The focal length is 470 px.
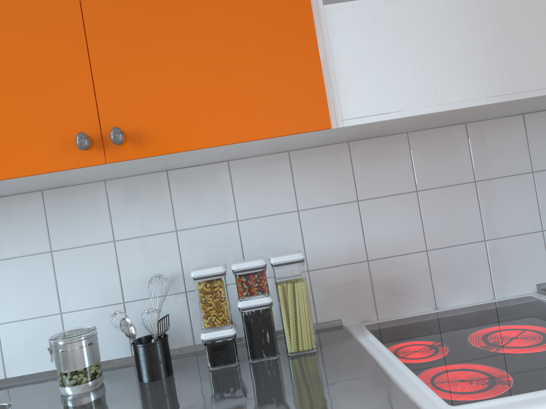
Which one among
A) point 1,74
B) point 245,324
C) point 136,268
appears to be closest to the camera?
point 1,74

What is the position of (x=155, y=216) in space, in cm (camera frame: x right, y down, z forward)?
(-31, 5, 142)

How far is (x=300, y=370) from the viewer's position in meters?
1.11

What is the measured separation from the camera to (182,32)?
107 centimetres

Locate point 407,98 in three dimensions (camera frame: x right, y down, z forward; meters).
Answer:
(0.35, -0.24, 1.11)

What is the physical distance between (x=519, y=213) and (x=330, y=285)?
2.08 ft

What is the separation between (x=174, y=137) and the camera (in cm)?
107

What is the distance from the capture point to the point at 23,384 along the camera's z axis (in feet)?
4.47

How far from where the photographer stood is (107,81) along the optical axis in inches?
41.9

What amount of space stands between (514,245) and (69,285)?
4.48 ft

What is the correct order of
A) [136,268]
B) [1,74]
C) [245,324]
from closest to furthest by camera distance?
[1,74] → [245,324] → [136,268]

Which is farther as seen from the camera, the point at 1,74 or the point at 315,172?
the point at 315,172

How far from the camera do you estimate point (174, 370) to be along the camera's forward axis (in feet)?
4.14

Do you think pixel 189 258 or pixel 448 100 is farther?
pixel 189 258

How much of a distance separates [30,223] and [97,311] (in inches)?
12.9

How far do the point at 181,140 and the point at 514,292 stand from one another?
1.13 m

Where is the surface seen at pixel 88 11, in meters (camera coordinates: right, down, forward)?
(-0.38, -0.42, 1.06)

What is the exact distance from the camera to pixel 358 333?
1337mm

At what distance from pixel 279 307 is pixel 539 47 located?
90cm

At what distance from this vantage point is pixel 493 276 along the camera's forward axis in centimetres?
146

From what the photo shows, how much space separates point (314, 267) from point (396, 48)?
67 centimetres

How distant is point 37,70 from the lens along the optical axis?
1057 millimetres

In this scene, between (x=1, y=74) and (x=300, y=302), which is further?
(x=300, y=302)
